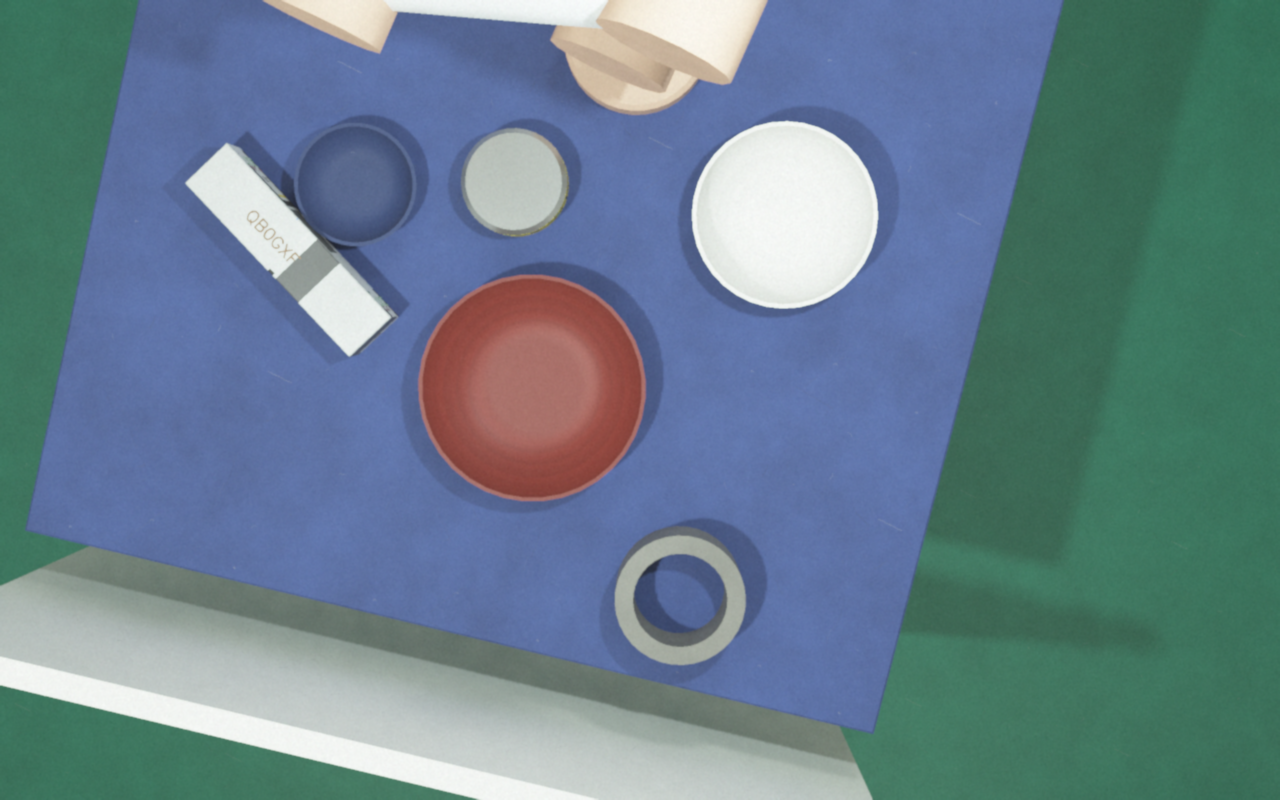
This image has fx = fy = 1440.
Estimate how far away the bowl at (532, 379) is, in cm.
116.5
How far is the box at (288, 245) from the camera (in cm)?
113.8
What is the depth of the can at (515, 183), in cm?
113.6
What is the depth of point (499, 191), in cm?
114.6
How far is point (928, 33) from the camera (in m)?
1.171
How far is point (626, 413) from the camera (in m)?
1.169
